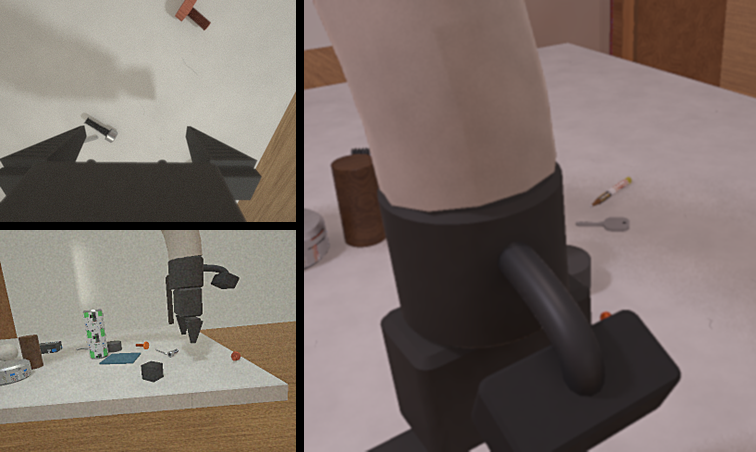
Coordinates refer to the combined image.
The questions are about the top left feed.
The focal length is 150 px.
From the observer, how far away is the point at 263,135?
0.600ft

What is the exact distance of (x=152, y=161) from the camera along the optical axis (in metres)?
0.21

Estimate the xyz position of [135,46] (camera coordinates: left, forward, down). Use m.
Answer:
(0.012, 0.145, -0.062)

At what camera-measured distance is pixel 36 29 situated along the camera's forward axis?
14.2cm

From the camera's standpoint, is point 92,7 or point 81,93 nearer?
point 92,7

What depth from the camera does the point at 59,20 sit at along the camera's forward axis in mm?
138

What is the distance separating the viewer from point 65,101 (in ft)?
0.57

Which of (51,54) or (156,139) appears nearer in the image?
(51,54)

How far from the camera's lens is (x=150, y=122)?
0.598ft

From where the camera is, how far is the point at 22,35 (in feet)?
0.48

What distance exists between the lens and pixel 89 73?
15.9 centimetres

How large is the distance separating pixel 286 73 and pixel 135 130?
169mm

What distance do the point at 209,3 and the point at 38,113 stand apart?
21.6 centimetres

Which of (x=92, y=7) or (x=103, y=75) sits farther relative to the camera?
(x=103, y=75)

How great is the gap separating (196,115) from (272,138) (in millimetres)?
1117

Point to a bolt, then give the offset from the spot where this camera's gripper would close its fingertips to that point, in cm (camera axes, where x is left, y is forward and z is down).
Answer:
(105, 132), offset (4.0, 5.1, 0.8)

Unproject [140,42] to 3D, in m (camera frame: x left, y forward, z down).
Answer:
(0.007, 0.143, -0.065)

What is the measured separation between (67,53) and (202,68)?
136mm
